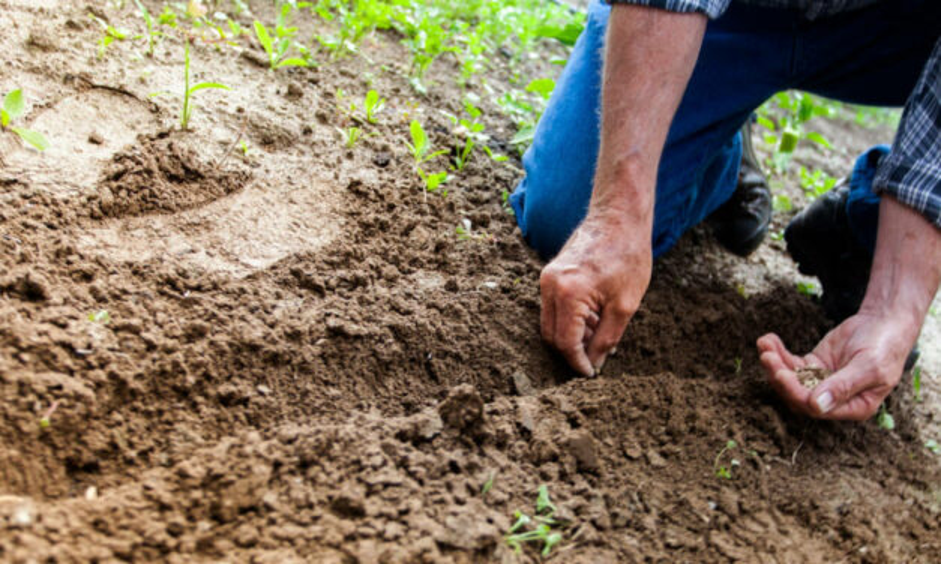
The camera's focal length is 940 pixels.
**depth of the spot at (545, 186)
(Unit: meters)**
1.393

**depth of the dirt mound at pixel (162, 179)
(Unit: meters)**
1.241

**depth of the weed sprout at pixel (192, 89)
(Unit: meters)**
1.301

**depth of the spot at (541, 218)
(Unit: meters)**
1.379

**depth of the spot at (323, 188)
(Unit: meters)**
1.357

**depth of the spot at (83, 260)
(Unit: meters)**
1.096

